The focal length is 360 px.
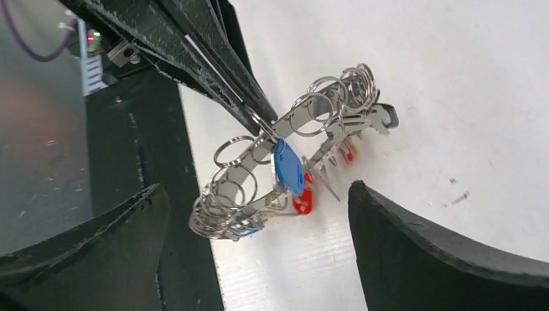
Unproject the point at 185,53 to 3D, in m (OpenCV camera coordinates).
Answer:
(-0.036, -0.042, 0.145)

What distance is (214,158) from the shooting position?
0.37 metres

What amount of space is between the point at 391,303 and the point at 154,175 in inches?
13.09

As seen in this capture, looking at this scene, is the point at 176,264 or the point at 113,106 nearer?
the point at 176,264

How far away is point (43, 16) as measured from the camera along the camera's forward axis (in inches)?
20.05

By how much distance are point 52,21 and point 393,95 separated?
480 mm

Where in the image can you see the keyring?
(302, 121)

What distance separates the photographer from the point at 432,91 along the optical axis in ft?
1.17

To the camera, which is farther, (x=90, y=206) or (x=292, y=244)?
(x=90, y=206)

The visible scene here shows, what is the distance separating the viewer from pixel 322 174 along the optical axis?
13.88 inches

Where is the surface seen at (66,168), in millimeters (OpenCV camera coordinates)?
(-248, 15, 420)

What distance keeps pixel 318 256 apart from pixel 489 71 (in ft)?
0.79

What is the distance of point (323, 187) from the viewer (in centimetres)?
35.0

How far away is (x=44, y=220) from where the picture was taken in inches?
15.91

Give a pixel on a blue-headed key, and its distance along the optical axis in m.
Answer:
[287, 167], 0.178 m

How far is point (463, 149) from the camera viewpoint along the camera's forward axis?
0.33m

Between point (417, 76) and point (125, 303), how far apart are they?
34.4cm

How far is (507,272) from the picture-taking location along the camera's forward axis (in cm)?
6.4

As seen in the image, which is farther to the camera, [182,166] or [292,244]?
[182,166]
